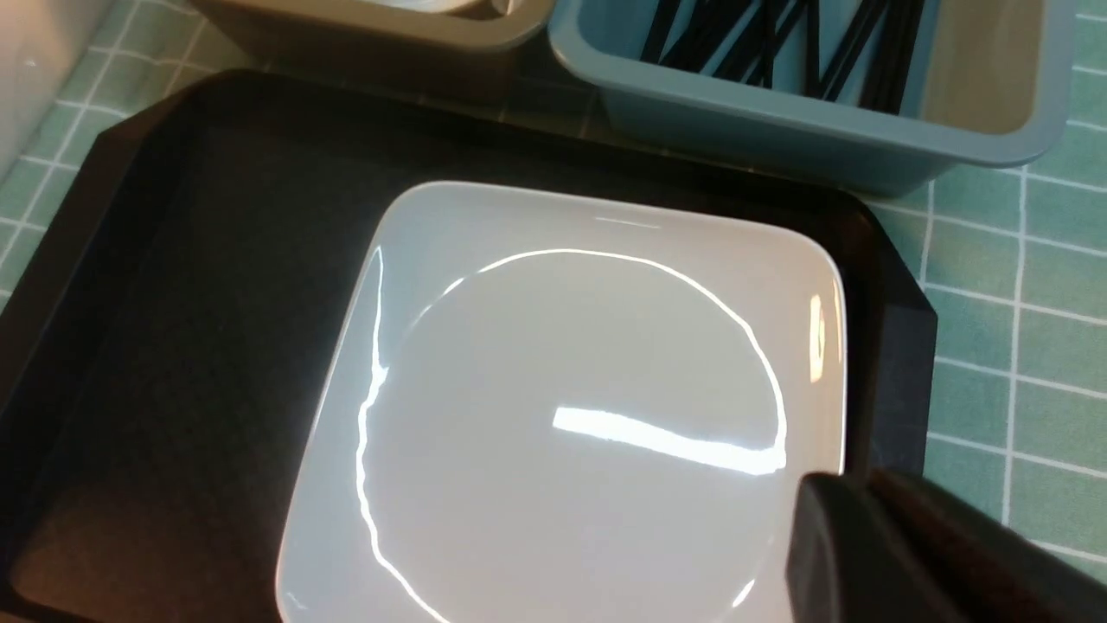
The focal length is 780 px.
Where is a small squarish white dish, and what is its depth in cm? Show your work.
Location: (582, 414)
Opposite edges: (321, 402), (844, 402)
Size in pixels = 844 - 321 = 523 px
Real size: about 24.6 cm
Distance = focal length * real size / size in pixels = 780 * 24.6 / 523 = 36.7 cm
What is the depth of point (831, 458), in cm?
36.1
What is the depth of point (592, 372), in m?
0.380
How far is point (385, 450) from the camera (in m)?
0.370
